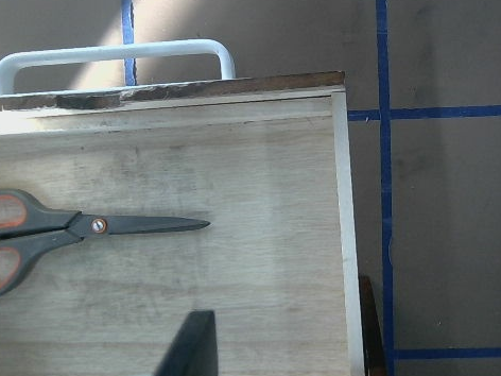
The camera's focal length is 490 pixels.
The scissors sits 0.36 metres from the camera.
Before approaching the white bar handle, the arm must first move 0.23 metres to the left and 0.09 metres up.
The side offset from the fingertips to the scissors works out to 0.23 metres to the left.
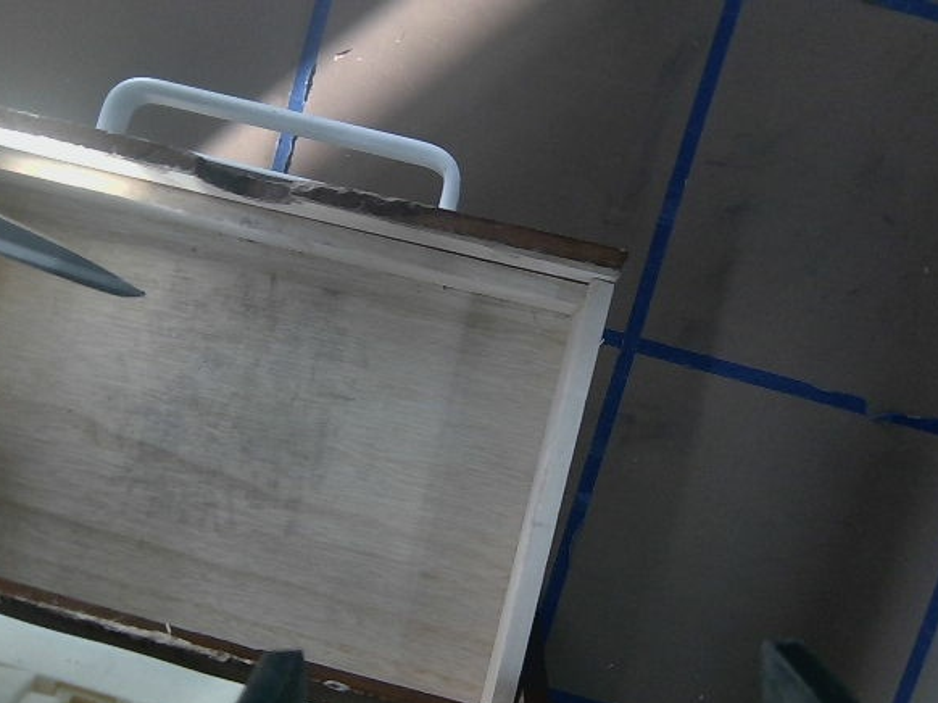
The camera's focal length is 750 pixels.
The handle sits 0.33 metres from the camera.
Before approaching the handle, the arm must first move 0.16 metres to the left and 0.17 metres up.
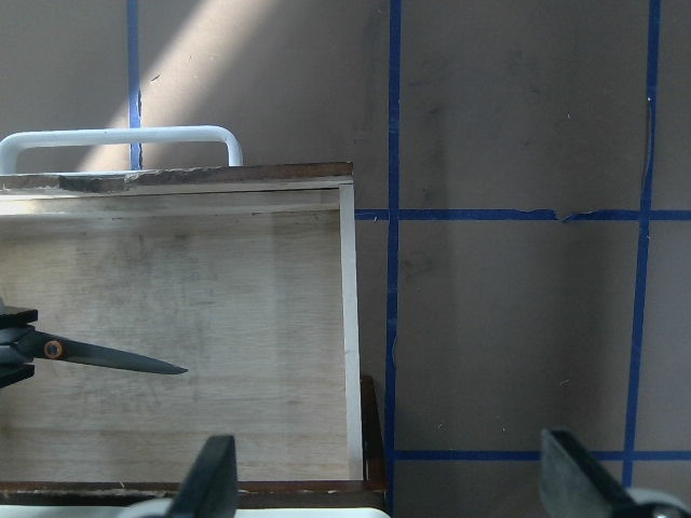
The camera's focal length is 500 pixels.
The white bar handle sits 0.33 metres from the camera.
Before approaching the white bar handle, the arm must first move 0.24 metres to the left and 0.12 metres up.
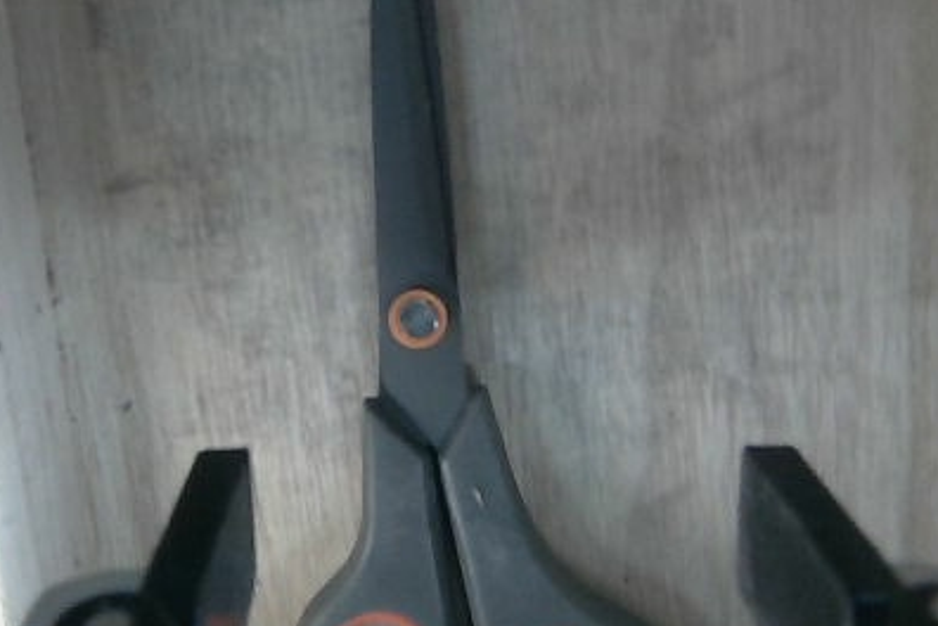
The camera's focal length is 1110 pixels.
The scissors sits 0.20 metres from the camera.
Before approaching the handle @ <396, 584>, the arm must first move 0.02 metres to the left and 0.04 metres down.
